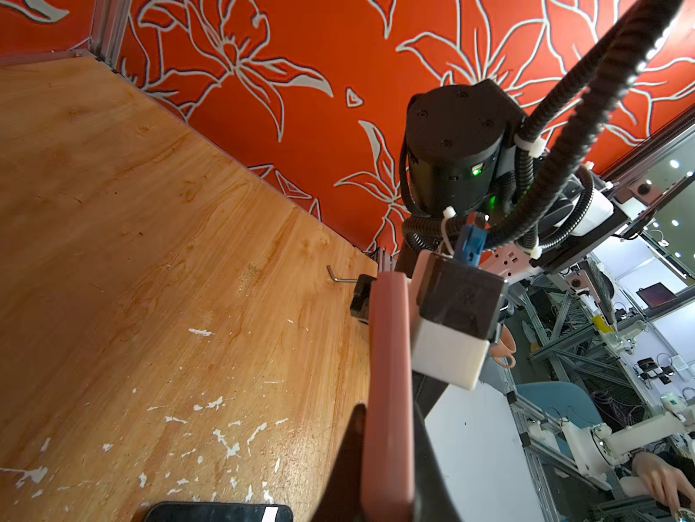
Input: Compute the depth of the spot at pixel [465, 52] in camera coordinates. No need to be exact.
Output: About 554 millimetres.
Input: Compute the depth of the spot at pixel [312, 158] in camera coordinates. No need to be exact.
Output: About 733 millimetres.
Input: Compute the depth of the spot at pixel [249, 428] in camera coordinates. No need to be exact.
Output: About 391 millimetres.
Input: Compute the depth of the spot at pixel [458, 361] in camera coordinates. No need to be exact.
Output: About 112 millimetres.
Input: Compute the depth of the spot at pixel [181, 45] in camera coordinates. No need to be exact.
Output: About 630 millimetres.
